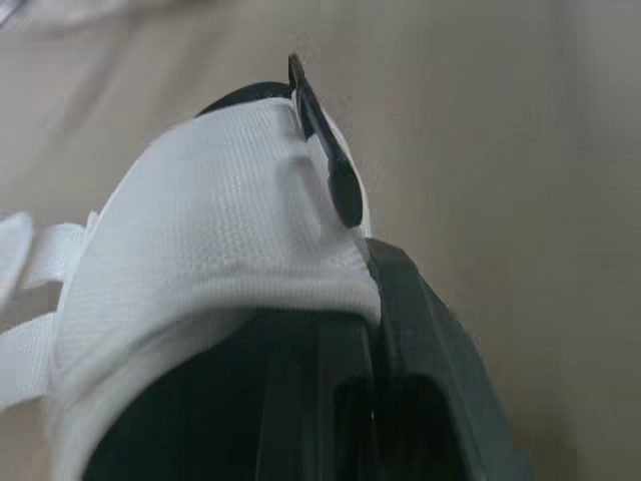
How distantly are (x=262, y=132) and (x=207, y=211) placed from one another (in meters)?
0.030

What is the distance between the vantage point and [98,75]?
0.937 feet

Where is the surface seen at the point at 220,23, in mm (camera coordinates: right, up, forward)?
(-70, 148, 268)

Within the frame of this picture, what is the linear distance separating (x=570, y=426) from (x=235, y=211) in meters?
0.090

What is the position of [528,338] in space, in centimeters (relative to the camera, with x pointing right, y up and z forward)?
(5.4, -2.6, 10.3)

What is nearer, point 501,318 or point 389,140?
point 501,318

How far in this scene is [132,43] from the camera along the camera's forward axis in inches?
11.68

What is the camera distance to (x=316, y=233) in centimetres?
6.9

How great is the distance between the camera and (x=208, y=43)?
258 millimetres

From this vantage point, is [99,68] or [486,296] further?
[99,68]

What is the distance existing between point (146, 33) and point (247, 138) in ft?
0.892

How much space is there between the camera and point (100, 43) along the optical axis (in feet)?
1.042

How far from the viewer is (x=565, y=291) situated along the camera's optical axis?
0.351 ft

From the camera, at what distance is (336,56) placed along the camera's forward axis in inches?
7.96

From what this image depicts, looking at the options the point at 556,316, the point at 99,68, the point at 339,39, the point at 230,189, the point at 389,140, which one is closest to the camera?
the point at 230,189

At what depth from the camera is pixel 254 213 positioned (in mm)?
72

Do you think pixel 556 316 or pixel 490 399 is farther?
pixel 556 316

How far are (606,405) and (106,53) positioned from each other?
0.366 meters

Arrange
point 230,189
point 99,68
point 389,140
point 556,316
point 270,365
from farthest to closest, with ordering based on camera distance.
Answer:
1. point 99,68
2. point 389,140
3. point 556,316
4. point 230,189
5. point 270,365

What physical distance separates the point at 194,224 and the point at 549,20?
0.182m

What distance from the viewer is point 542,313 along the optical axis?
4.15 inches

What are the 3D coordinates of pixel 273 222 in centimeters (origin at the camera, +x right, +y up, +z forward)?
(-0.9, 0.3, 7.0)

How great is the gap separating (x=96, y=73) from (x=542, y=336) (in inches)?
12.91
